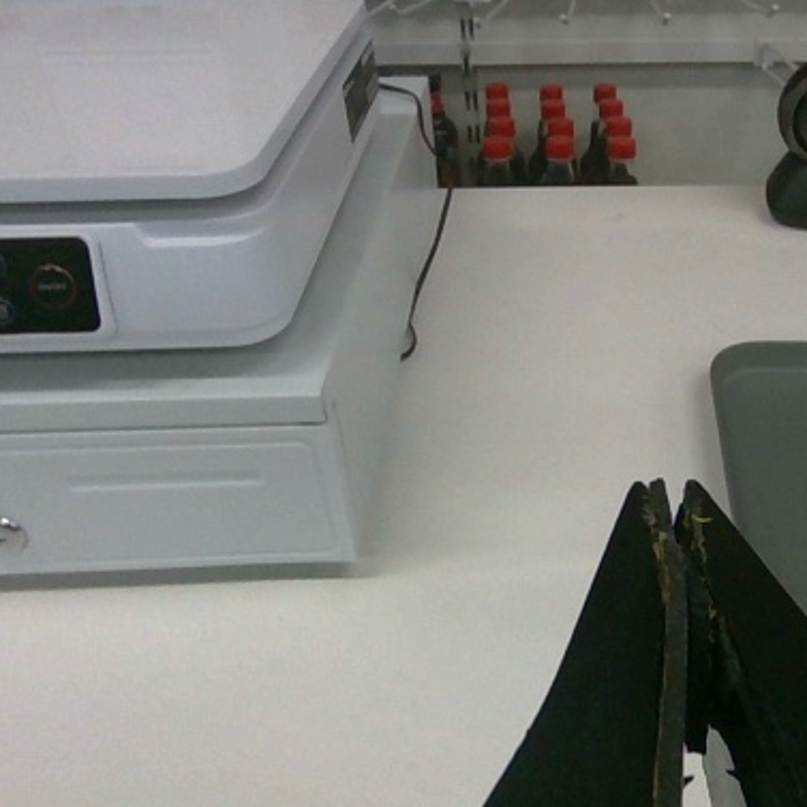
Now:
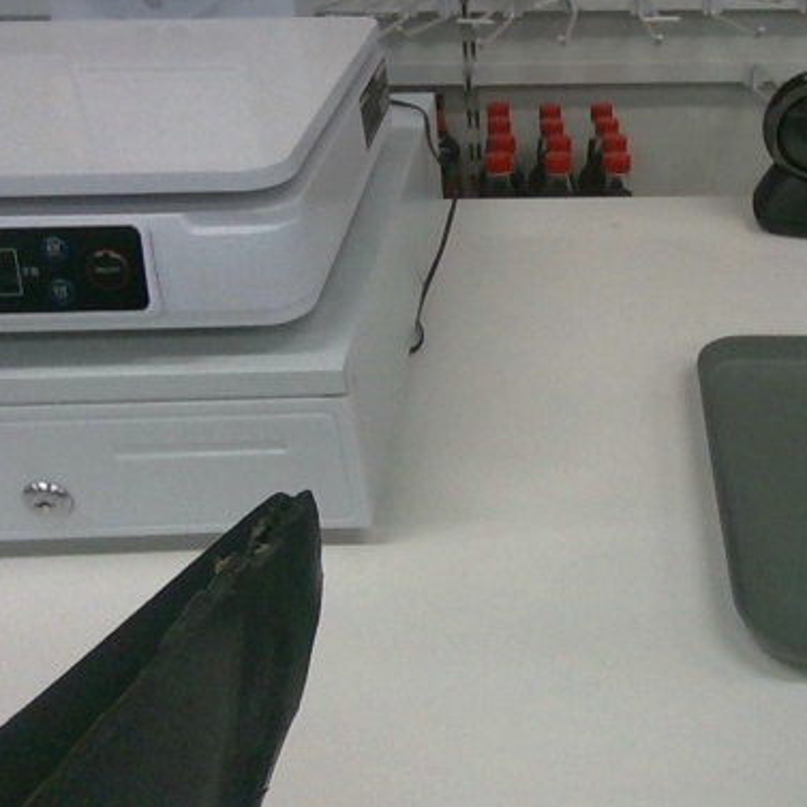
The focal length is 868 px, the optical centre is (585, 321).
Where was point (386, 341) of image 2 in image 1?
[372, 355]
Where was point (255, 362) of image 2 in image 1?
[223, 387]
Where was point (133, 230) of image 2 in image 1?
[81, 242]
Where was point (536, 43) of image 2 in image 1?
[537, 21]
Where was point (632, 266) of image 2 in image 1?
[639, 262]
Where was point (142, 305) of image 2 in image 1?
[92, 325]
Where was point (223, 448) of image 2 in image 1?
[190, 479]
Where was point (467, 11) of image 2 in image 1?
out of view
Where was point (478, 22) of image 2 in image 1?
out of view
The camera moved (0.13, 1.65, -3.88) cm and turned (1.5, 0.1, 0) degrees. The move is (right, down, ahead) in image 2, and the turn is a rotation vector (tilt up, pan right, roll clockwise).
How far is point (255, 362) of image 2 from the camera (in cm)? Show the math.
Match in image 1: (223, 387)
Lens distortion: small
Without the rotation = (223, 387) rotated by (-1.5, -0.1, 0) degrees = (220, 410)
Parallax in y = 410 − 362 = 48 px
Pixels from centre = 410 − 321 = 89 px
Depth = (focal length × move down − pixels from centre × move ahead) / parallax = (868 × 1.65 − 89 × (-3.88)) / 48 = (1432.2 − (-345.32)) / 48 = 1777.52 / 48 = 37.0 cm
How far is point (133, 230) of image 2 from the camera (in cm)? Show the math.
Match in image 1: (81, 242)
Lens distortion: small
Without the rotation = (81, 242) rotated by (-1.5, -0.1, 0) degrees = (80, 265)
Parallax in x = 80 − 133 = -53 px
Pixels from centre = 80 − 585 = -505 px
Depth = (focal length × move right − pixels from centre × move ahead) / parallax = (868 × 0.13 − (-505) × (-3.88)) / (-53) = (112.84 − 1959.4) / (-53) = -1846.56 / (-53) = 34.8 cm
